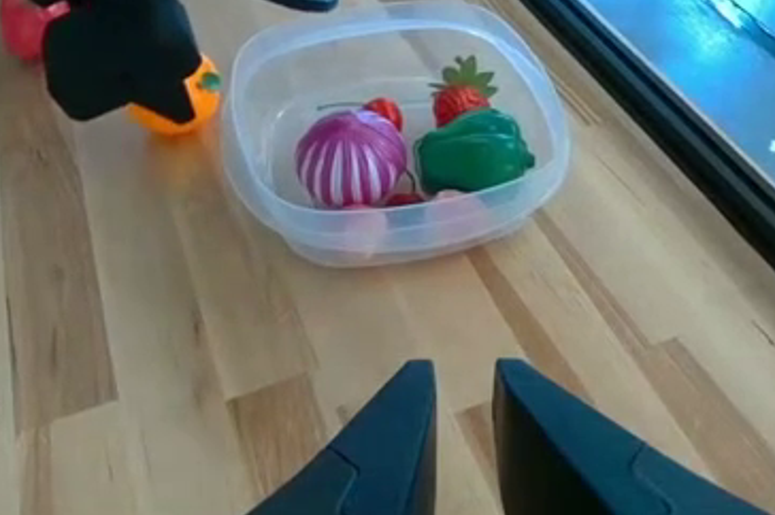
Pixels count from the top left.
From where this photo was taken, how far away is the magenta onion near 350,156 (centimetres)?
Close to 34.7 cm.
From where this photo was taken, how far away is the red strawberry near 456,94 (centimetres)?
Close to 38.1 cm.
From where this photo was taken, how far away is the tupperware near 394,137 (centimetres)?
Close to 35.9 cm.
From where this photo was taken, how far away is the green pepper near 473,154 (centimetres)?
Close to 34.6 cm.
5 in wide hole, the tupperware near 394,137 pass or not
no
